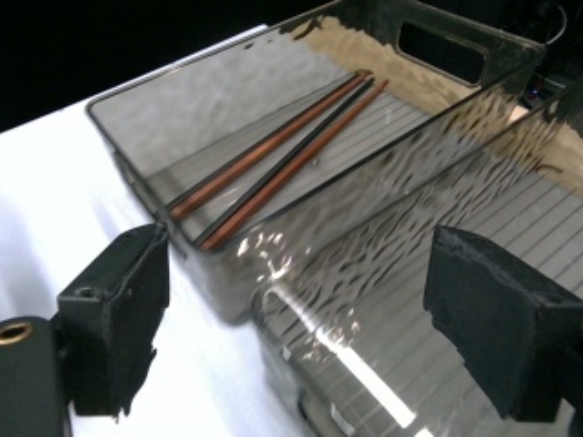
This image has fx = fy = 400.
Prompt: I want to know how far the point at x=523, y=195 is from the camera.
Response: The depth is 28.3 cm.

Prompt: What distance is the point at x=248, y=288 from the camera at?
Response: That's 20.3 cm.

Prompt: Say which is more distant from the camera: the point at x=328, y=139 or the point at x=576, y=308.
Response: My answer is the point at x=328, y=139.

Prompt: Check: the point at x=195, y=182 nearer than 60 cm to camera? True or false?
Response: true

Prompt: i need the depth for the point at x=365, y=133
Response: 33.0 cm from the camera.

